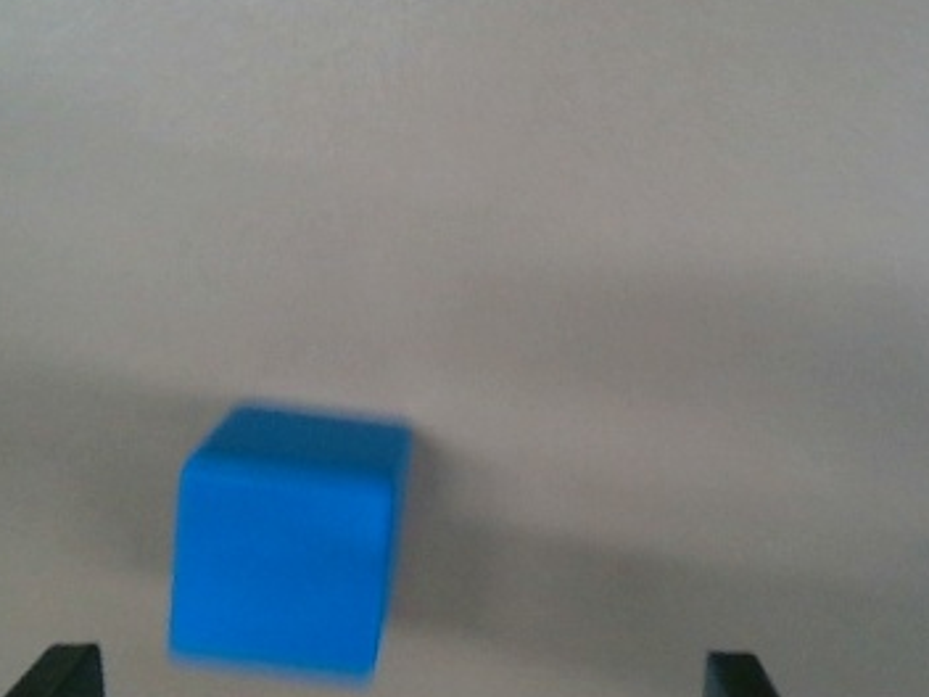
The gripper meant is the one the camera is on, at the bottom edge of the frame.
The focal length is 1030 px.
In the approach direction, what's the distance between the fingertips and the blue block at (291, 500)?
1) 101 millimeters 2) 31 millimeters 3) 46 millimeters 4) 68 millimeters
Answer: 4
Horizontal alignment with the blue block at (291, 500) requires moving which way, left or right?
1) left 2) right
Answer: 1
